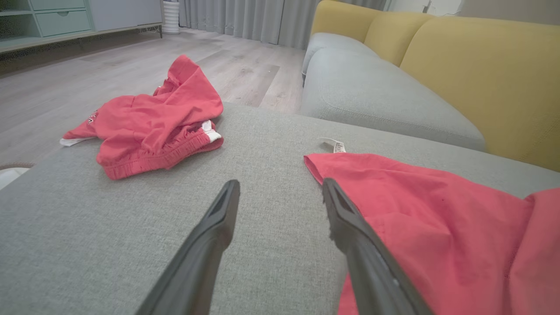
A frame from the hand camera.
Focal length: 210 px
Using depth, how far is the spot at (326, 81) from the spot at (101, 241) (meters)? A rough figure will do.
~0.80m
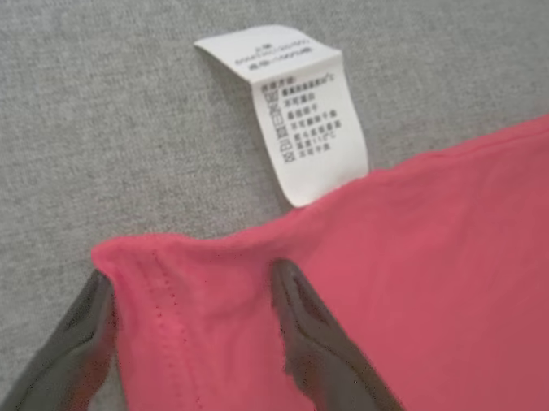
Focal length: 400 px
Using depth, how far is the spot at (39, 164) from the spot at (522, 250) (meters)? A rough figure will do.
~0.14m
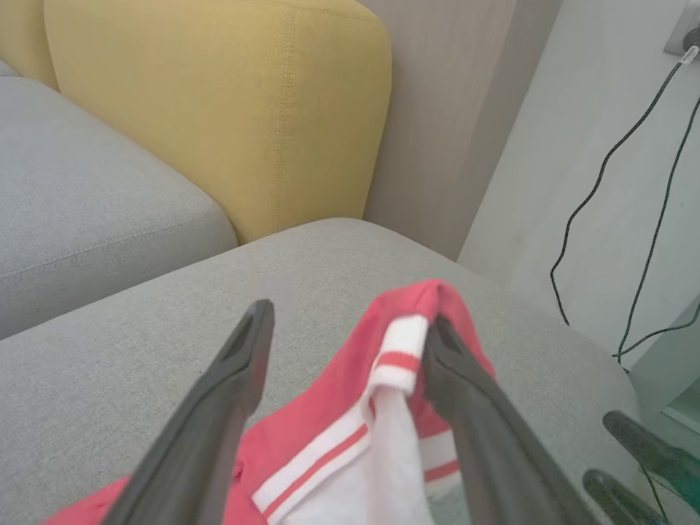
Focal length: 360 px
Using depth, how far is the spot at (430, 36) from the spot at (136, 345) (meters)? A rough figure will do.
~0.71m
